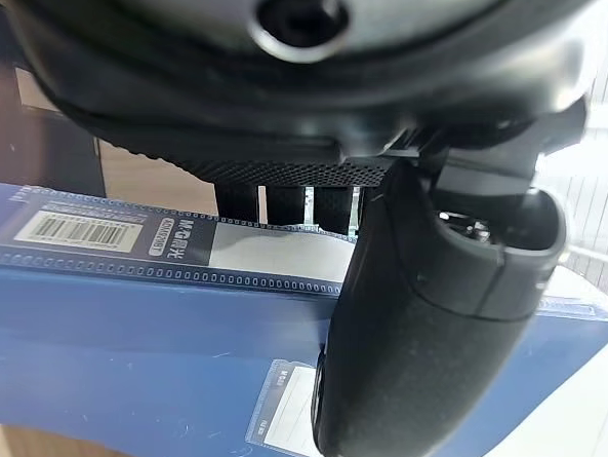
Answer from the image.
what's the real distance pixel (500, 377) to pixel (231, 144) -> 0.127 m
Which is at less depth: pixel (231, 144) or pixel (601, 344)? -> Pixel (231, 144)
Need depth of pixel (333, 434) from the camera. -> 0.086 m
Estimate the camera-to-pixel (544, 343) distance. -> 0.108 m
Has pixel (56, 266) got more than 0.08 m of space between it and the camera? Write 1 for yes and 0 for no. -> 1
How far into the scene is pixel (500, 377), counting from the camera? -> 0.115 m
